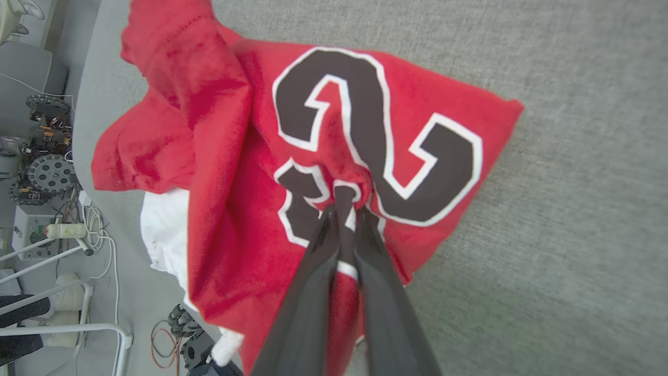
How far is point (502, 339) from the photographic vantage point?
0.10 metres

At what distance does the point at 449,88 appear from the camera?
9.1cm

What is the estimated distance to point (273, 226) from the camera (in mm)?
130

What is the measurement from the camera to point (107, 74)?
0.32 meters

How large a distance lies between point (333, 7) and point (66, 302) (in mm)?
2487

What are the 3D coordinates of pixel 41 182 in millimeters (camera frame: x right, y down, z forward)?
(-1855, -37, 1609)

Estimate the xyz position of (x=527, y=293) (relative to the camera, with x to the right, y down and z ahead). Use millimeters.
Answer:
(70, 38, 94)

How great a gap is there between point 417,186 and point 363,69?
0.151 ft

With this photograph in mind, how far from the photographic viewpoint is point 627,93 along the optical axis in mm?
81

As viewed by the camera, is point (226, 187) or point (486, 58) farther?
point (226, 187)

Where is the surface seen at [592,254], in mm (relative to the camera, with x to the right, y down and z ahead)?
(86, 22, 85)

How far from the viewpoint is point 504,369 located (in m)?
0.10

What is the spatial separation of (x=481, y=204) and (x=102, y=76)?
445 mm

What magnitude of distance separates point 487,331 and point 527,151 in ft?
0.23

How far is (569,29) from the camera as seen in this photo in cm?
9.0

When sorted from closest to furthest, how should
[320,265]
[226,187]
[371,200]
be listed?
[320,265]
[371,200]
[226,187]

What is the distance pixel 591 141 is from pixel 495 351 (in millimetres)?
84

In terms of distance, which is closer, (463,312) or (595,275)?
(595,275)

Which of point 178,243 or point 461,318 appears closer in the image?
point 461,318

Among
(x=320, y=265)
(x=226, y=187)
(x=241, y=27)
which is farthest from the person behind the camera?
(x=241, y=27)

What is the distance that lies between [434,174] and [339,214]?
0.03m

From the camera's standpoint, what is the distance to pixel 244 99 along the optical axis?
0.396 feet

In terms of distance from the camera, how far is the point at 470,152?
0.09 m
